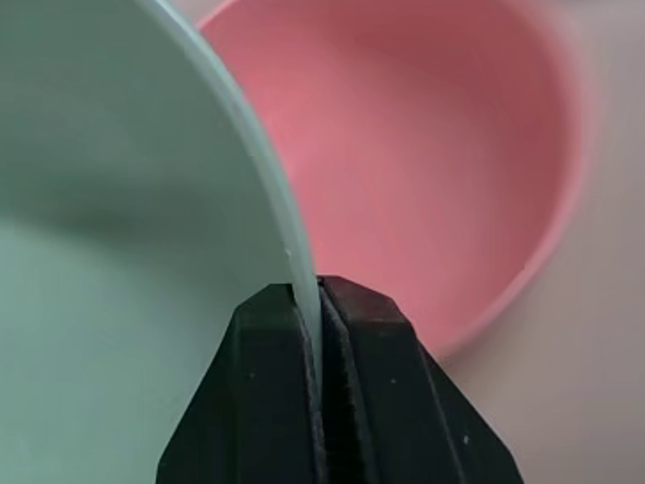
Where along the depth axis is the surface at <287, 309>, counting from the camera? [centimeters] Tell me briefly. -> From where the picture was taken, the surface at <287, 309> is about 8.0 centimeters away.
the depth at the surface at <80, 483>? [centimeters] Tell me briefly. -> The distance between the lens and the surface at <80, 483> is 12.7 centimeters.
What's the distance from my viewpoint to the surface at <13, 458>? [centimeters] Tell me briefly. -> The camera is separated from the surface at <13, 458> by 13.0 centimeters.
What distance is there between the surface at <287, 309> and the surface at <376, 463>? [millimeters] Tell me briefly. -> From the surface at <287, 309> to the surface at <376, 463> it is 22 millimeters.
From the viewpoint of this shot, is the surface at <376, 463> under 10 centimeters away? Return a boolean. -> true
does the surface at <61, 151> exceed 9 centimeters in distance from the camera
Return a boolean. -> true
